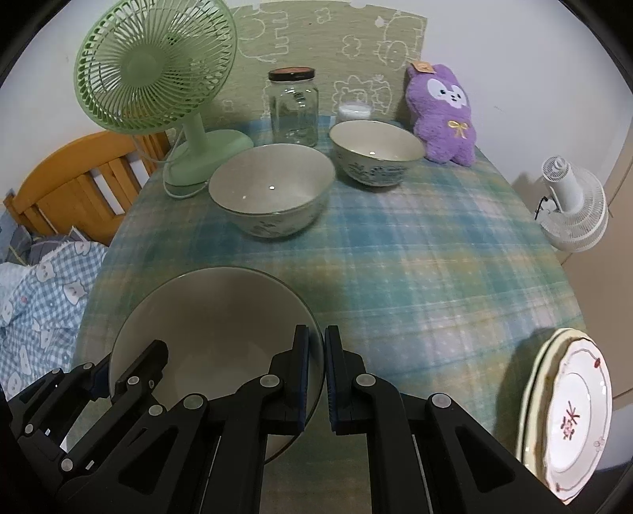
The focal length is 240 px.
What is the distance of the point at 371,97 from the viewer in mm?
404

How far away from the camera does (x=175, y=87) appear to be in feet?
0.596

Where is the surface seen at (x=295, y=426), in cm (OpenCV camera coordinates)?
(-0.6, 5.0, 6.6)

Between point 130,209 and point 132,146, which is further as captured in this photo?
point 132,146

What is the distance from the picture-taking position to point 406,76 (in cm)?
35.5

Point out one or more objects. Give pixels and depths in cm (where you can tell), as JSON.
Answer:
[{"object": "green desk fan", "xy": [154, 67]}, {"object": "large cream bowl", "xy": [214, 316], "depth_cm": 15.7}, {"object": "medium floral bowl", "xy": [273, 190], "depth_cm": 26.6}, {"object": "smaller blue-patterned bowl", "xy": [376, 154]}, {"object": "purple plush toy", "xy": [443, 115], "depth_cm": 31.7}, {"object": "glass jar", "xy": [295, 107]}]

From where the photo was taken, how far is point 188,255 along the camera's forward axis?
253 millimetres

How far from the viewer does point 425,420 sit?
0.063 m

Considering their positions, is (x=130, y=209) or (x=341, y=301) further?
(x=130, y=209)

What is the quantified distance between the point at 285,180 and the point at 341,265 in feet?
0.380

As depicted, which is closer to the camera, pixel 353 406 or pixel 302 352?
pixel 353 406

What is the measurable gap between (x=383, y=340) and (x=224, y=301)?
13.4 centimetres

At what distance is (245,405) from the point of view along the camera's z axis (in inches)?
2.60

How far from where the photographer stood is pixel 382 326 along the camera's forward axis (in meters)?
0.207

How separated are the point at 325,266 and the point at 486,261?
20.0 centimetres

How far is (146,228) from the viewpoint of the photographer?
281mm

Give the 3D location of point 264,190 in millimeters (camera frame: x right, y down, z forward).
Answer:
(-58, -92, 263)

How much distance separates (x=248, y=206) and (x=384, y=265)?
0.516ft
